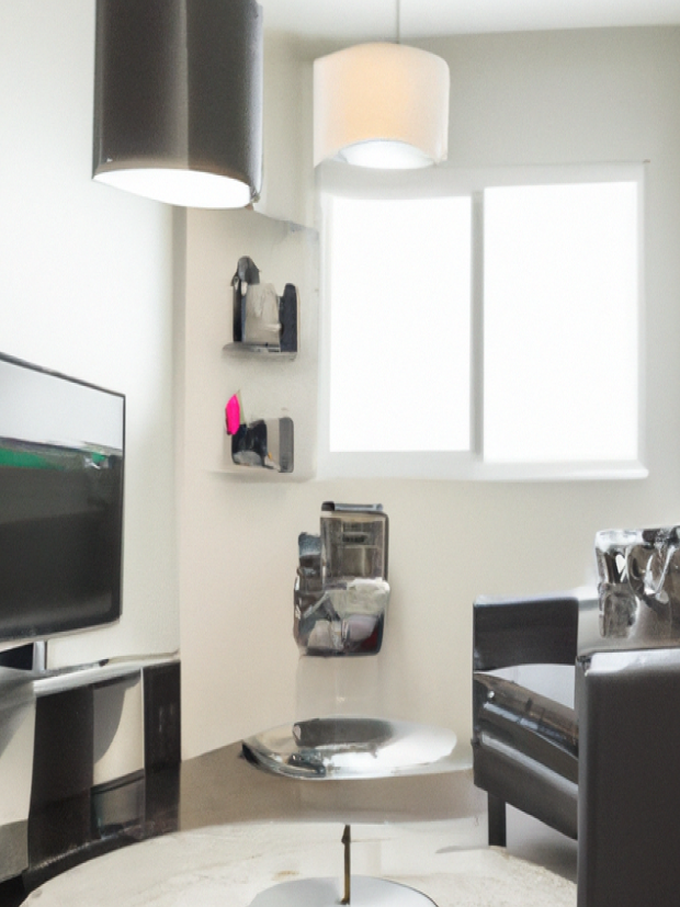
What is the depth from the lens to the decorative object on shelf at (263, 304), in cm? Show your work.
Edges: (249, 257), (249, 352)
Real size across the view ≈ 36.8 cm
Apparent size = 352 − 257 = 95 px
Focal length ≈ 1090 px
Depth = focal length × real size ÷ apparent size = 1090 × 36.8 ÷ 95 = 422.2 cm
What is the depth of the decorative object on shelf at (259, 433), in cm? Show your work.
Edges: (236, 395), (236, 466)
Real size across the view ≈ 27.3 cm
Apparent size = 466 − 395 = 71 px
Depth = focal length × real size ÷ apparent size = 1090 × 27.3 ÷ 71 = 419.1 cm
